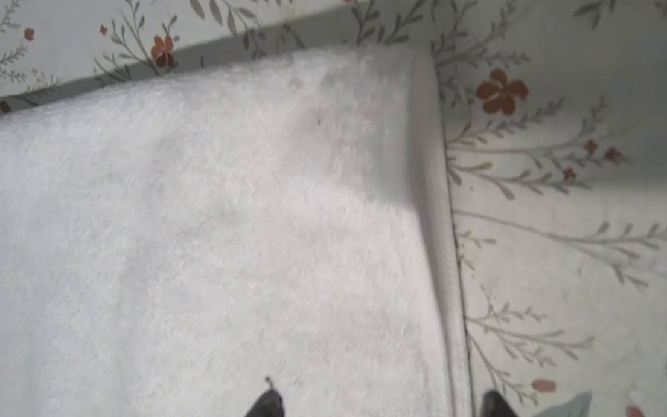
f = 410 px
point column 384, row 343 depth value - 16.9 cm.
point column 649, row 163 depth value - 11.2 cm.
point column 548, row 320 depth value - 14.0 cm.
